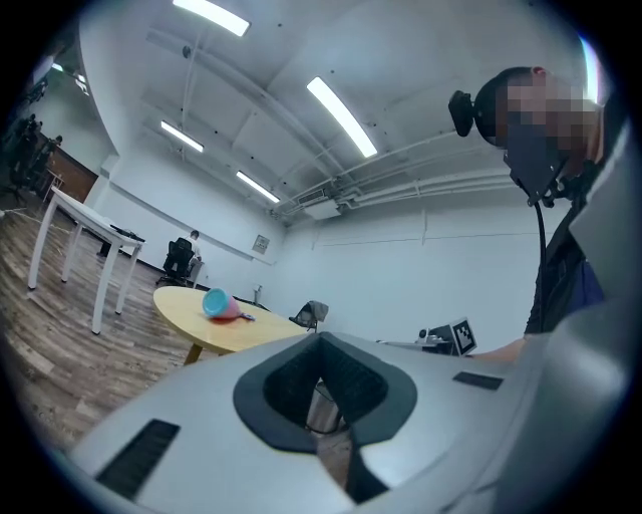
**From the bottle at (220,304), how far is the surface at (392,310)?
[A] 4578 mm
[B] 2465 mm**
B

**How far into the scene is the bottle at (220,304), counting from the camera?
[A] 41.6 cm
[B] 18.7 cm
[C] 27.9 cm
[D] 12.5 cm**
A

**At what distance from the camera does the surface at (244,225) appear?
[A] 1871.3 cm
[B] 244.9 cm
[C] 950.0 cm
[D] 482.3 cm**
D

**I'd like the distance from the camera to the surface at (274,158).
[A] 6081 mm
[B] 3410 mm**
B

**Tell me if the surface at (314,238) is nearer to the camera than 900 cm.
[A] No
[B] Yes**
B

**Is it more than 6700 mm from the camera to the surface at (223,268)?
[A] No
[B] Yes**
A

